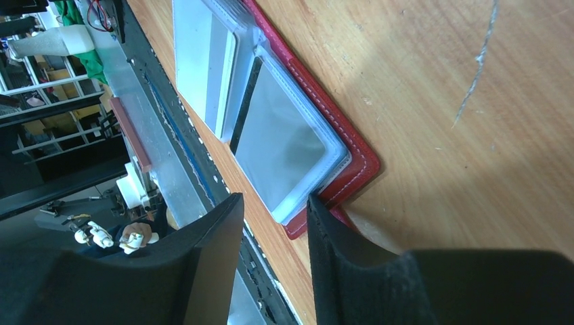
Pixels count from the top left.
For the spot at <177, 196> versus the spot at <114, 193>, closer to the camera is the spot at <177, 196>.
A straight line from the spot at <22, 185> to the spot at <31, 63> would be 65.8in long.
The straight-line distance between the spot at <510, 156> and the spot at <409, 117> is 1.1in.
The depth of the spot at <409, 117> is 3.6in.
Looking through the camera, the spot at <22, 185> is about 154.9in away.
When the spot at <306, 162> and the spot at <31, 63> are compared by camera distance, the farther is the spot at <31, 63>.
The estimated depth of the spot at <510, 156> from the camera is 2.9in.
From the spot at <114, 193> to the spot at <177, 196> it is 23.1in.
